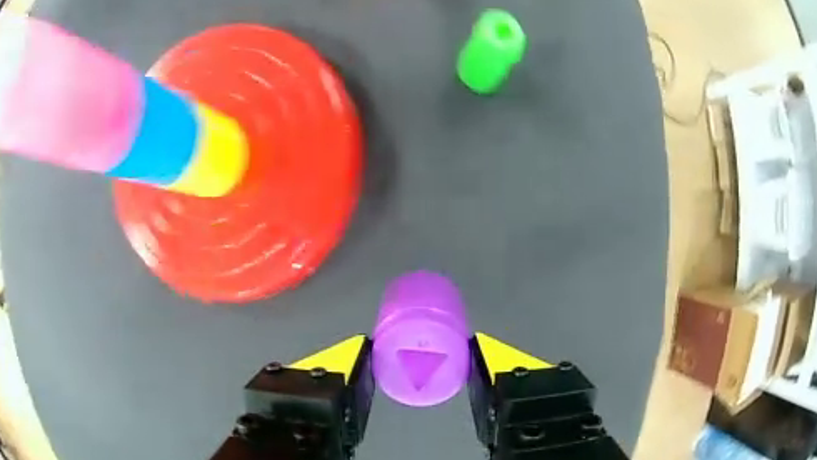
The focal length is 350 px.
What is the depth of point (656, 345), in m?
0.23
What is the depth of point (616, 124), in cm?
22.1
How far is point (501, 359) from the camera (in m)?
0.10
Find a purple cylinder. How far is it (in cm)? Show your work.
Location: (421, 330)
Edges: (372, 339), (467, 339)
Span in the image = 467 − 372 = 95 px
Physical span ≈ 3.0 cm
Distance = focal length × physical span ÷ span in the image = 350 × 3.0 ÷ 95 = 11.1 cm
